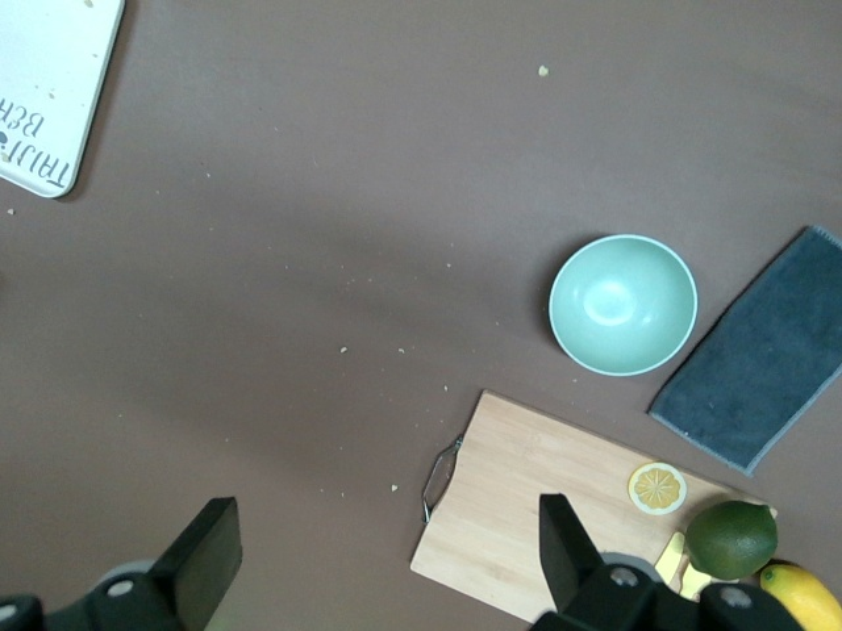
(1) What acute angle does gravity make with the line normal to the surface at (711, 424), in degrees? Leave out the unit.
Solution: 1
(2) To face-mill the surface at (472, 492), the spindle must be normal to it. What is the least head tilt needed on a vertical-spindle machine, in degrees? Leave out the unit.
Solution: 0
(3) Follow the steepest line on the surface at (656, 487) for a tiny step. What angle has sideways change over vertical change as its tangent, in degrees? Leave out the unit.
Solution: 89
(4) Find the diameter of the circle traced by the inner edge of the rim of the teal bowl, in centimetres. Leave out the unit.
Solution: 12.5
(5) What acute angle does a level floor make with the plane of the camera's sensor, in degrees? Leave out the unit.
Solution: 12
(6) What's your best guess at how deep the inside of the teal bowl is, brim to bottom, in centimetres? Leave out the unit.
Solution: 3.8
